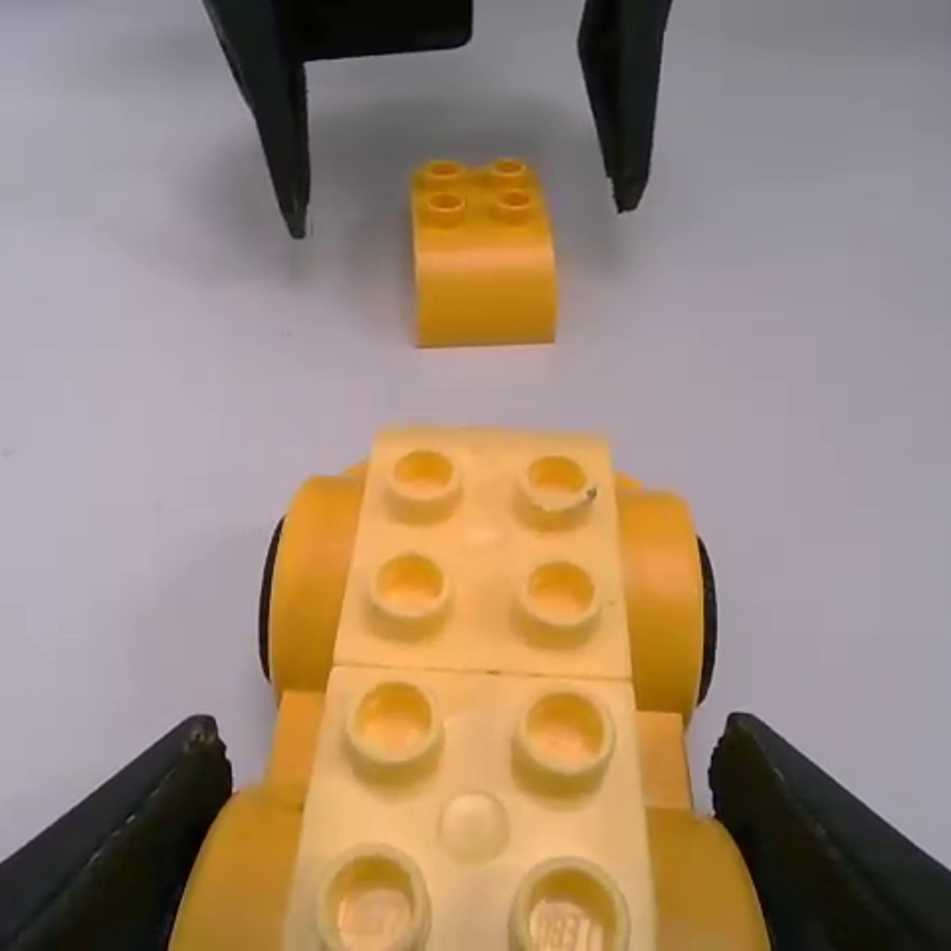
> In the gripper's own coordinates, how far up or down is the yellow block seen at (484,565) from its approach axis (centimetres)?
2.5 up
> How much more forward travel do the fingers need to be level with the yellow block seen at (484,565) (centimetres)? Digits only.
0.5
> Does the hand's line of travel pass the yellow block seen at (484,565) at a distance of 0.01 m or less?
no
